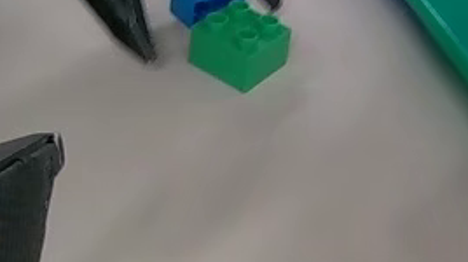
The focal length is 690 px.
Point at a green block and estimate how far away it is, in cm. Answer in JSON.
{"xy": [240, 46], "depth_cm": 28.0}
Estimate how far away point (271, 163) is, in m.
0.26
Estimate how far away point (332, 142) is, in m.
0.27
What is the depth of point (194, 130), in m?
0.27
